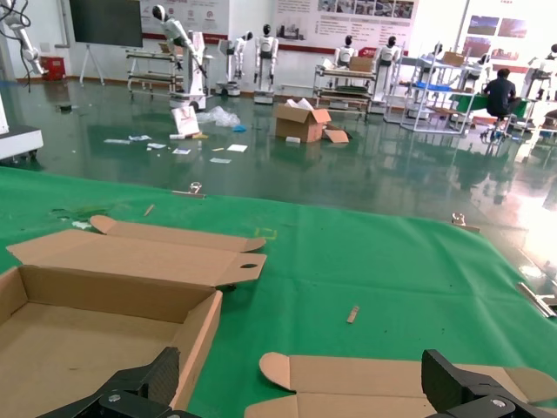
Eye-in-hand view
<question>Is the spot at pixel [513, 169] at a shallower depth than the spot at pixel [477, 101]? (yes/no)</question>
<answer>yes</answer>
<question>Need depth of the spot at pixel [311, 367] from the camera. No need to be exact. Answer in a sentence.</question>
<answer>The spot at pixel [311, 367] is at a depth of 0.4 meters.</answer>
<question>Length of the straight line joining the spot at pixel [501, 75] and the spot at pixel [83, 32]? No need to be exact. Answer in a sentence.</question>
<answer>In the real scene, the spot at pixel [501, 75] and the spot at pixel [83, 32] are separated by 6.3 meters, point to point.</answer>
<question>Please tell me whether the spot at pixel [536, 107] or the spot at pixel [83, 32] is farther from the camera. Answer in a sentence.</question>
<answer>As for the spot at pixel [536, 107] and the spot at pixel [83, 32], the farther away is the spot at pixel [83, 32].</answer>
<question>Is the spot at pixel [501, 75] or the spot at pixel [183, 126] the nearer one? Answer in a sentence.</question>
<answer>For the spot at pixel [501, 75] versus the spot at pixel [183, 126], closer to the camera is the spot at pixel [183, 126].</answer>
